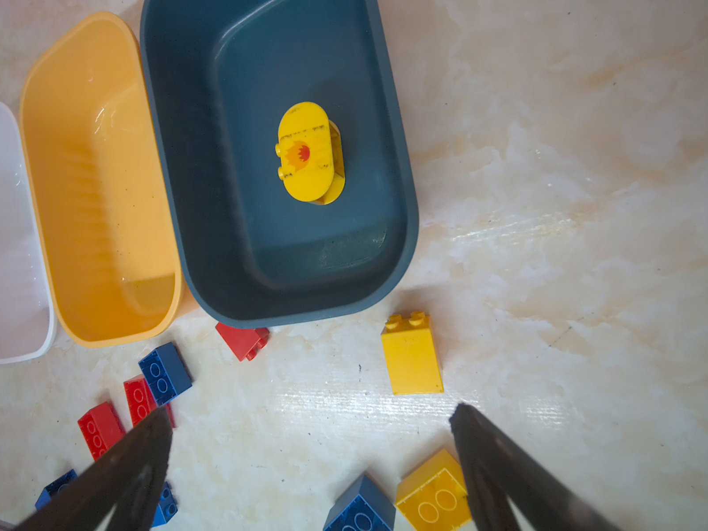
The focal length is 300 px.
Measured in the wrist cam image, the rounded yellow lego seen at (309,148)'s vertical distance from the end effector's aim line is 5.7 cm up.
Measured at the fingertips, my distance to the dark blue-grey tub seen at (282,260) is 16.6 cm.
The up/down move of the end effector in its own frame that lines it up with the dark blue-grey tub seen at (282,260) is 3.0 cm down.
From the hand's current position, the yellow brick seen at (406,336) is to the right.
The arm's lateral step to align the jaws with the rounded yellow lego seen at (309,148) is 0.1 cm right.
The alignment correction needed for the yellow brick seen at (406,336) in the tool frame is 6.3 cm right and 4.2 cm down.
